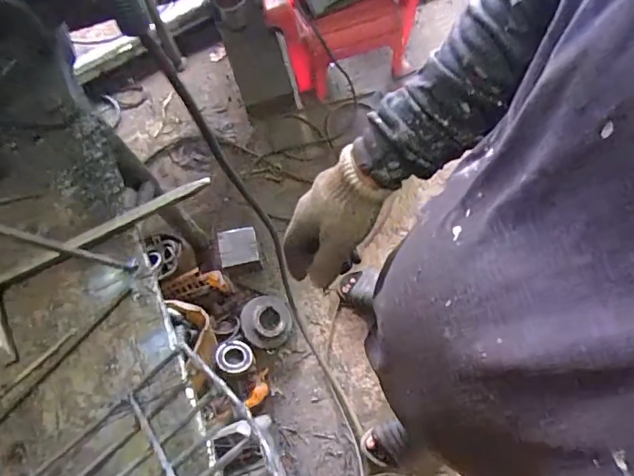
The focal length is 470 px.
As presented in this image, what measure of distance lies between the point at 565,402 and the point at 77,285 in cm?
38.1

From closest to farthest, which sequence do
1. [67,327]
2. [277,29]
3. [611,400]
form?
[611,400]
[67,327]
[277,29]

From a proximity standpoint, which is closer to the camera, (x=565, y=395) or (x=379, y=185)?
(x=565, y=395)

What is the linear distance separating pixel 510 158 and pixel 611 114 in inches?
2.66

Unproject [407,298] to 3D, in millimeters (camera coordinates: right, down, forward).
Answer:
(62, 41, 318)

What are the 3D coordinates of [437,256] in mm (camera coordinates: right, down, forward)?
(77, 12, 297)

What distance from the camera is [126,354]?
388mm

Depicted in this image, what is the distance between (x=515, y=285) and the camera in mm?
240

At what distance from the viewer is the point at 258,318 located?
120.8 cm

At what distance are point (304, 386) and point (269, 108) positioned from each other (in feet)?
2.67

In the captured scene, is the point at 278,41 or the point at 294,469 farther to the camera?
the point at 278,41

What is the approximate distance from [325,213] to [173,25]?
138.8 centimetres

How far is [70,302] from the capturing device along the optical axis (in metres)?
0.40

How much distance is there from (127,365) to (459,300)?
0.27 m

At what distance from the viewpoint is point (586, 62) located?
196 millimetres

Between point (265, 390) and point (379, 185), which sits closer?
point (379, 185)

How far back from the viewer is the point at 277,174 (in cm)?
138.1

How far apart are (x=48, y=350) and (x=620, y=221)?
418 mm

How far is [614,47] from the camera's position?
18.4 cm

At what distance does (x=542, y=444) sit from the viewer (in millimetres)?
234

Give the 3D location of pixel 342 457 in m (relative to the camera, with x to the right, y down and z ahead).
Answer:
(0.063, 0.549, 1.167)

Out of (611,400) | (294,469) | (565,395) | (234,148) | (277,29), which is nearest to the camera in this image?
(611,400)

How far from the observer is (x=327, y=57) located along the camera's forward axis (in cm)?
138.4
